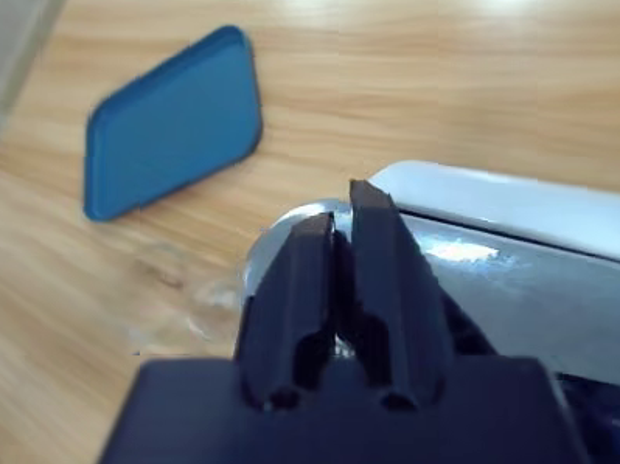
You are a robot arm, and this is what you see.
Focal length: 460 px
Which of the spot at pixel x=236, y=256 and the spot at pixel x=167, y=5 is at the front, depth-wise? Answer: spot at pixel x=236, y=256
depth from camera for the spot at pixel x=154, y=267
Answer in mm. A rough figure will do. Number only. Answer: 463
how far is it the spot at pixel x=552, y=44 to the spot at pixel x=89, y=393
Answer in mm. A rough figure will do. Number only. Answer: 501
